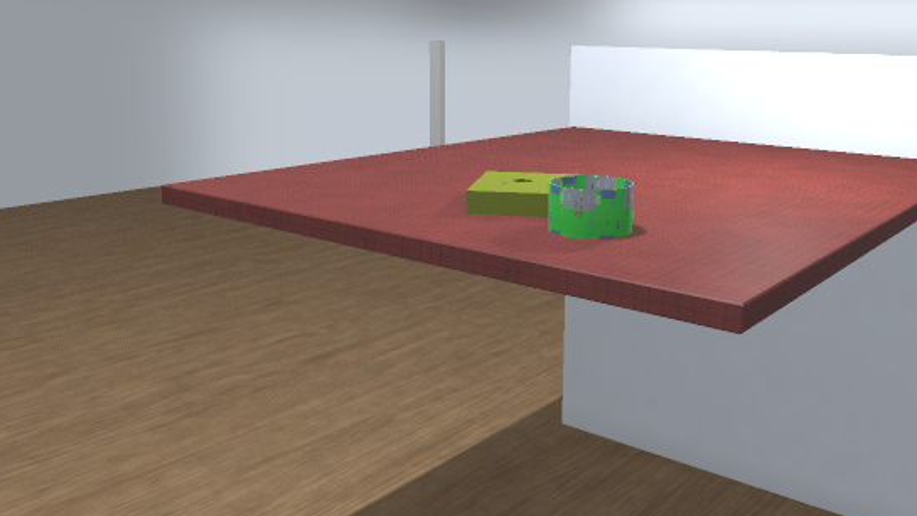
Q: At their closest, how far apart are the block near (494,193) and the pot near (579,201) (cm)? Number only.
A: 1.6
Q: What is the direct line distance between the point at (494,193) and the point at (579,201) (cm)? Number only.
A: 16.3
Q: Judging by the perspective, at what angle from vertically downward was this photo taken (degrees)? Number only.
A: 75
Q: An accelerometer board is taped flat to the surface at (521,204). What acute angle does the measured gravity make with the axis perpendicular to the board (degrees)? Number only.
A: 90
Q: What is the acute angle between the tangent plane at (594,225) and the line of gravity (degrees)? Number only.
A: 1
